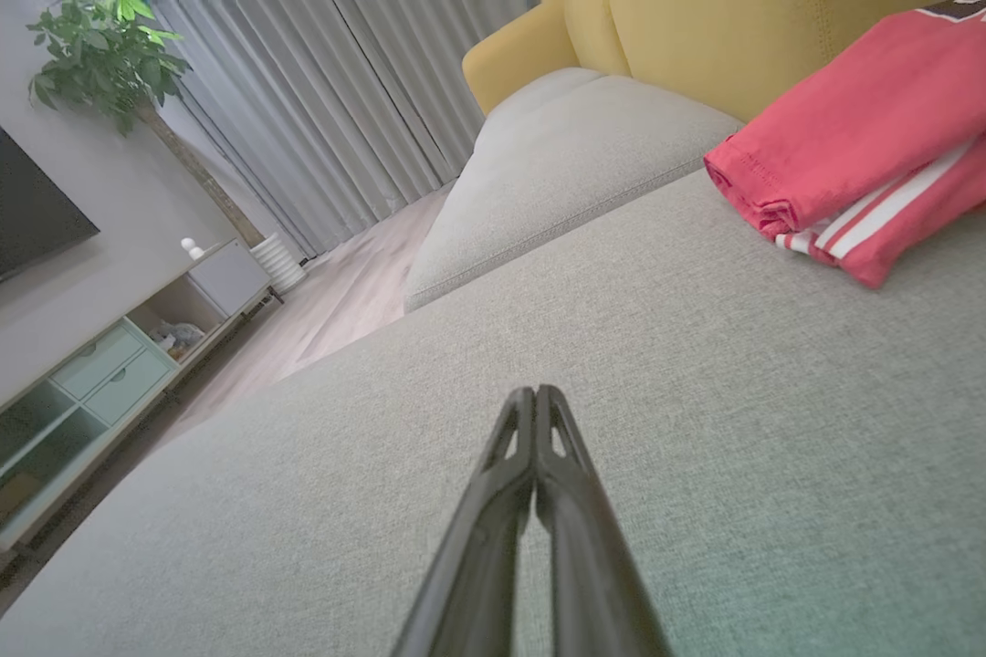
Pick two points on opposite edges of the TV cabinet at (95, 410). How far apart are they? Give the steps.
Physical span: about 34.6 cm
Edge pixels: (54, 368), (121, 438)
Apparent span = sqrt((121 - 54)^2 + (438 - 368)^2) = 97 px
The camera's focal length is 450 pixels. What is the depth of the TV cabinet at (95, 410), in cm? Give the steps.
Depth = focal length * physical span / apparent span = 450 * 34.6 / 97 = 160.5 cm
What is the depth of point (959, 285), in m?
0.17
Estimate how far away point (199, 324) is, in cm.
244.9
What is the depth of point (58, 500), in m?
1.51
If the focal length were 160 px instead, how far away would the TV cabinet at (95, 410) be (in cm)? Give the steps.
Depth = focal length * physical span / apparent span = 160 * 34.6 / 97 = 57.1 cm
